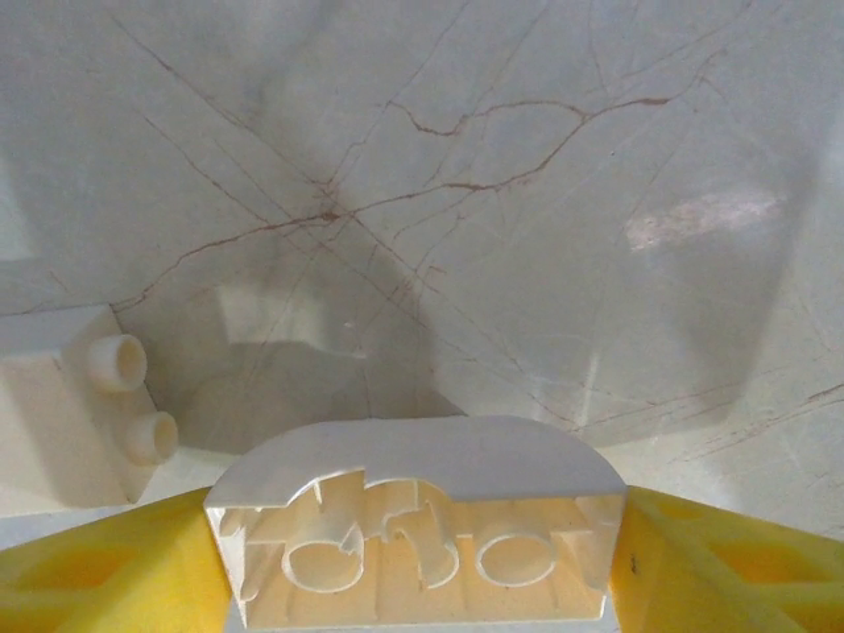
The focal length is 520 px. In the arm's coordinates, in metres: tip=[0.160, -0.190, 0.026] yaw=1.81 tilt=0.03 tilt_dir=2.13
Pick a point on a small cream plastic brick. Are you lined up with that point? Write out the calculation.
Small cream plastic brick: at (443, 520)
Spot straight below the gripper: (418, 514)
Gap right in the image ≈ 0.003 m
Gap up in the image ≈ 0.009 m
Image right, in the arm's axes = (cos(yaw), sin(yaw)) = (cos(1.81), sin(1.81)) = (-0.237, 0.972)
Image up, in the arm's axes = (-sin(yaw), cos(yaw)) = (-0.972, -0.237)
Move = gap right × image right + gap up × image up = 0.003 × (-0.237, 0.972) + 0.009 × (-0.972, -0.237) = (-0.009, 0.001) m
New position = tip + move = (0.160, -0.190) + (-0.009, 0.001) = (0.151, -0.189) m
Distance to move = √((-0.009)² + 0.001²) = 0.009 m
Lined up (within 0.02 m)? 0.009 < 0.02, so yes
